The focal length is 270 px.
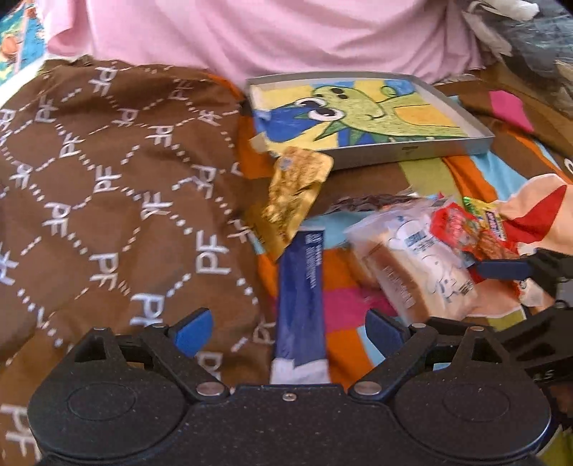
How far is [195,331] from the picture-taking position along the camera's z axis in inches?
4.51

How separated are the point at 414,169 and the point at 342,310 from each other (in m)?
0.21

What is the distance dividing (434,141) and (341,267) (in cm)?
20.3

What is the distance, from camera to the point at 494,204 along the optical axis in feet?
0.93

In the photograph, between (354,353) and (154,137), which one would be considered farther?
(154,137)

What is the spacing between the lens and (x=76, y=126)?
0.668ft

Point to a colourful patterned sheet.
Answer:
[362,344]

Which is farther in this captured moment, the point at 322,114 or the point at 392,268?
the point at 322,114

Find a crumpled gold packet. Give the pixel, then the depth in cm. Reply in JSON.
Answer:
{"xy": [294, 197], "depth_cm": 24.7}

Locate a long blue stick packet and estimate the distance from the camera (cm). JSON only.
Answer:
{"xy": [303, 283], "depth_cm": 21.6}

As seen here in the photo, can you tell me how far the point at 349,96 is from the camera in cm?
41.2

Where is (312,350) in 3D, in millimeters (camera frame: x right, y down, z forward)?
(16, 72, 178)

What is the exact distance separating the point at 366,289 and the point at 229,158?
0.20 m

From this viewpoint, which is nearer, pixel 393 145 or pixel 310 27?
pixel 393 145

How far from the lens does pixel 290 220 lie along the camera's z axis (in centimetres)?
24.3

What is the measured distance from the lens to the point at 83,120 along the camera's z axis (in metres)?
0.21

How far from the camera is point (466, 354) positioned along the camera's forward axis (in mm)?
68

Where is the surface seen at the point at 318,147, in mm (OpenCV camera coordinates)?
(36, -127, 323)

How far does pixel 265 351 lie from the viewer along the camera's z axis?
183mm

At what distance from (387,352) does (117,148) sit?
0.954ft
